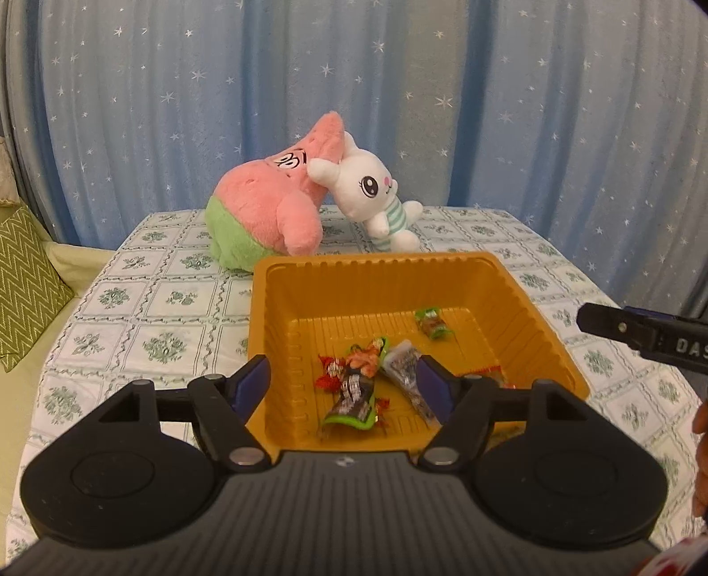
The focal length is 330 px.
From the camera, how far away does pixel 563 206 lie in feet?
2.436

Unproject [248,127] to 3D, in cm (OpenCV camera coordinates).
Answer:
(-25.5, -39.2, 71.5)

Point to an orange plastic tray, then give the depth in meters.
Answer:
(523, 305), 0.310 meters

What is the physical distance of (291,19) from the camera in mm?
513

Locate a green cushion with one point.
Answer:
(24,283)

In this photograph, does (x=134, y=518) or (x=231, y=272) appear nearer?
(x=134, y=518)

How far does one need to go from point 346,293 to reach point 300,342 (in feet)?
0.232

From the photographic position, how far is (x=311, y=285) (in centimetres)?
34.3

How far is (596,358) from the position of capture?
336 mm

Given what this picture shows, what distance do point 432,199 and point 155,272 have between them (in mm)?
551

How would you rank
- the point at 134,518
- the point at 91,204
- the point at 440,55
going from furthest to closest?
1. the point at 91,204
2. the point at 440,55
3. the point at 134,518

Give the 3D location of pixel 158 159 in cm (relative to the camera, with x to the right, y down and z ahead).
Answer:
(-50.2, -33.1, 70.3)

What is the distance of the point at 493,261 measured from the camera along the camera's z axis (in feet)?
1.193

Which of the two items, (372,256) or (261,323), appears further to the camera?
(372,256)

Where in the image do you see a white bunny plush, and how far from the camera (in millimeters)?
(371, 194), 425 millimeters

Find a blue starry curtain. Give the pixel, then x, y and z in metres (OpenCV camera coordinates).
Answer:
(487, 110), at (0.306, -0.401, 0.634)

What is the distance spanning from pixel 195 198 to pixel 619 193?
3.734ft

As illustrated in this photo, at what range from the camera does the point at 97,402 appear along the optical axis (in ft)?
0.773

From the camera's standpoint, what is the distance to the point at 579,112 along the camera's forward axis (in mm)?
596

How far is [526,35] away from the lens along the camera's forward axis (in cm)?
49.4

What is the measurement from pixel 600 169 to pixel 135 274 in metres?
1.039
